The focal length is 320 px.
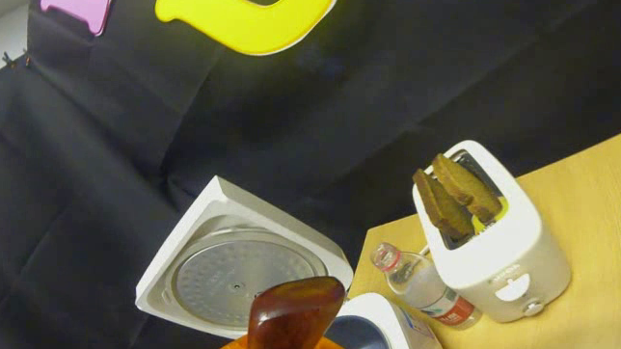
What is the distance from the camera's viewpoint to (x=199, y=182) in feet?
2.341

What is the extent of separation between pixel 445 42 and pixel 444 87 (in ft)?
0.273

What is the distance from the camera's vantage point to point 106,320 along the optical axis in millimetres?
677

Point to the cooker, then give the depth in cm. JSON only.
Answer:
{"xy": [368, 341], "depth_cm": 30.4}

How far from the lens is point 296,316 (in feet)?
0.259

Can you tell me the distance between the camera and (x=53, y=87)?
659mm

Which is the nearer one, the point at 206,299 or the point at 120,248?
the point at 206,299

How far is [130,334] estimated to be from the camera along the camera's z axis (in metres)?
0.707

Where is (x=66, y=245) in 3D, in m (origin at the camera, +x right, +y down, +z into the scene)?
(-0.724, 0.223, 0.692)

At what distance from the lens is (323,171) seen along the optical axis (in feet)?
2.072

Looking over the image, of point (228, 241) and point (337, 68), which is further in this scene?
point (337, 68)

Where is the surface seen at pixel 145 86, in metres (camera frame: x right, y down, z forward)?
(-0.378, -0.247, 0.631)

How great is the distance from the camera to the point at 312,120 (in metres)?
0.563

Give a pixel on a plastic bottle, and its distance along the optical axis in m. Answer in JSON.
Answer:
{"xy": [421, 288], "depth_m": 0.303}

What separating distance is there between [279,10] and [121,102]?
0.501 metres

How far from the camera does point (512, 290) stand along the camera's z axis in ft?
0.750

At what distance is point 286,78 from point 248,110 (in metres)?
0.119

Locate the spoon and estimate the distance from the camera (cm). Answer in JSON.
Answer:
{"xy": [287, 322], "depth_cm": 7.9}

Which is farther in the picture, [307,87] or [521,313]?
[307,87]

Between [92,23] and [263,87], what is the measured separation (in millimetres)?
466

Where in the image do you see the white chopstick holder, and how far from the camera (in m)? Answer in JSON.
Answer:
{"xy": [495, 249], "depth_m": 0.247}

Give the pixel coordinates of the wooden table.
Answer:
(581,331)
